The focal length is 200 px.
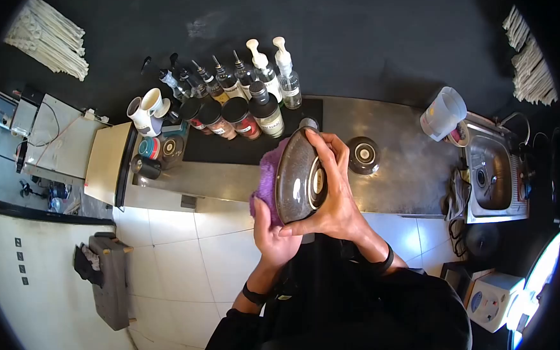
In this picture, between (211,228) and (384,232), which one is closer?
(384,232)

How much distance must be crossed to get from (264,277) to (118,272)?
2.225m

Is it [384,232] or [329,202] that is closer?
[329,202]

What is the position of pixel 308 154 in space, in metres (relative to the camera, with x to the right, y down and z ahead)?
(0.033, -0.024, 0.227)

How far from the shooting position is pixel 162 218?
5.477ft

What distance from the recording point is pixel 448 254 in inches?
46.81

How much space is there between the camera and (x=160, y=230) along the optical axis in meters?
1.646

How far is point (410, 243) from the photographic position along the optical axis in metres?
1.224

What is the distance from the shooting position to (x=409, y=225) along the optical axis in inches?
49.75

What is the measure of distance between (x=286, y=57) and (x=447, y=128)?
0.617m

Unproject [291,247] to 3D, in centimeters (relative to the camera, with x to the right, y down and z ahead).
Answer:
(1.7, 10.4, 26.8)

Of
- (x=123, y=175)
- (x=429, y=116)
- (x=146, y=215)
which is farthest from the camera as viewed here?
(x=146, y=215)

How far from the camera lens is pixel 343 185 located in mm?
248

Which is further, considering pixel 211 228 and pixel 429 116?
pixel 211 228

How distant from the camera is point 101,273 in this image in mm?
1225

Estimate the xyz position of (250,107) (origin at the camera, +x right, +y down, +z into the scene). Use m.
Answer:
(-0.091, -0.211, 0.586)

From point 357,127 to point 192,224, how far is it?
154.6 cm

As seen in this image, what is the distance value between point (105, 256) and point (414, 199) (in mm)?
2533

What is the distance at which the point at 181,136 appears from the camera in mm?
853

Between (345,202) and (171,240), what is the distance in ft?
6.055

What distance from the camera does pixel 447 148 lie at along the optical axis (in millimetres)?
639

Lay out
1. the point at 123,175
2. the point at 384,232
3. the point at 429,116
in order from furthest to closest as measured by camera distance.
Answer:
the point at 384,232 → the point at 123,175 → the point at 429,116

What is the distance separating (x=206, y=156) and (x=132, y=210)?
1.823 m
